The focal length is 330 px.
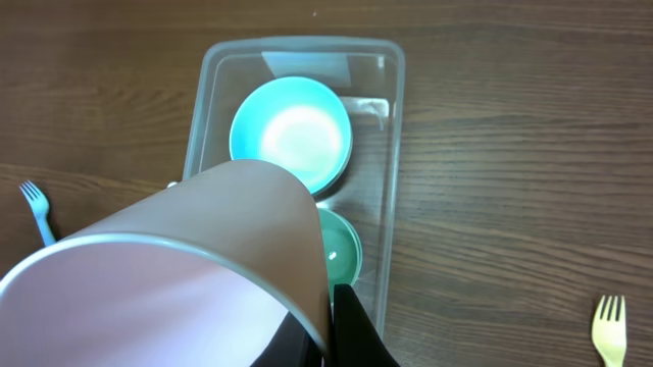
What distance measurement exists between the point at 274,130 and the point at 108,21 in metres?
0.325

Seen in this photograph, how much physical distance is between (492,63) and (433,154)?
115 millimetres

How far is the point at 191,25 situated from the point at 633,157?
51.9 cm

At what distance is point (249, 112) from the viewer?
0.336m

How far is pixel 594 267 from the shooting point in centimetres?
30.3

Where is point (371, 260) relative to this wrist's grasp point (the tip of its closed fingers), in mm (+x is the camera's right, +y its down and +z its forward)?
(51, 47, 253)

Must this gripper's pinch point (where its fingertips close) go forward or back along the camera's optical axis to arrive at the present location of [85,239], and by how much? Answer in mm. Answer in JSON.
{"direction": "back", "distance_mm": 28}

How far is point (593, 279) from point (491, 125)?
0.171 m

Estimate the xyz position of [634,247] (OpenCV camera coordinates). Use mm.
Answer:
(283, 59, 299)

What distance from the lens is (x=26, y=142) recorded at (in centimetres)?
46.9

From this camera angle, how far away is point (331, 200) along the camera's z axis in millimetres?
365

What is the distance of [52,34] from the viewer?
1.603 feet

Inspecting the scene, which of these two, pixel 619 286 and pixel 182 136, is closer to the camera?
pixel 619 286

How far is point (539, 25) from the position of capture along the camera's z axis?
0.343 meters

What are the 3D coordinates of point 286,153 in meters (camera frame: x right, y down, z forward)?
(-0.041, -0.031, 0.360)

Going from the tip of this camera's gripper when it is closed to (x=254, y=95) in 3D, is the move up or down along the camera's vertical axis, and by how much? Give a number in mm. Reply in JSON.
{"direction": "up", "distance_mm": 121}

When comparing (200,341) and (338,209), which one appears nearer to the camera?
(200,341)

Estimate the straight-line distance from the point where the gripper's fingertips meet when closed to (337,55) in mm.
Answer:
250

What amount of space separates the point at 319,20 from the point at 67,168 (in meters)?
0.390

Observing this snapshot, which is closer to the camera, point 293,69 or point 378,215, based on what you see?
point 293,69

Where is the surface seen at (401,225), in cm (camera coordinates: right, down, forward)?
(8.1, 4.6, 34.6)

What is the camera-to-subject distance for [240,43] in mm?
301

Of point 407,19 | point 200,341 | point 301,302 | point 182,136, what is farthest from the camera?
point 182,136

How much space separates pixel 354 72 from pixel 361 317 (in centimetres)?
28.5

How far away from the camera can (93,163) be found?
43.9 centimetres

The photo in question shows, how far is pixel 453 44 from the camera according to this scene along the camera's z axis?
1.180 ft

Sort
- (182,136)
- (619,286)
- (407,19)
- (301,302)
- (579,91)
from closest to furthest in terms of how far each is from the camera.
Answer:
(301,302) < (619,286) < (579,91) < (407,19) < (182,136)
